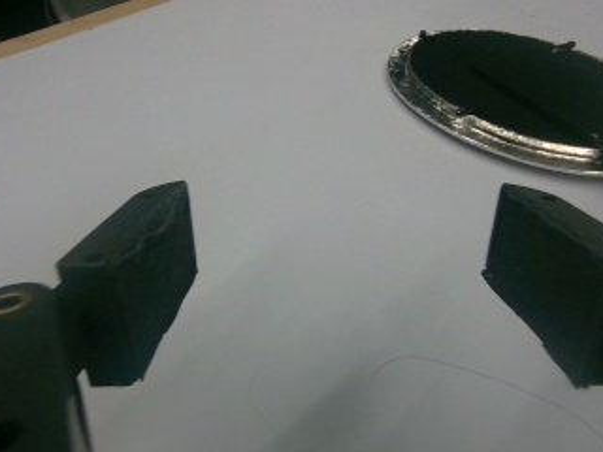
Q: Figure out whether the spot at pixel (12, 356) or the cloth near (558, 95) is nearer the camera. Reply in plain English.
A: Pretty sure it's the spot at pixel (12, 356).
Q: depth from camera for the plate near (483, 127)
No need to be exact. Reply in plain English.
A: Maybe 11 inches.
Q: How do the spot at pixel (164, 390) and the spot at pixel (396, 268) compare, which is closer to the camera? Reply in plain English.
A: Closer: the spot at pixel (164, 390)
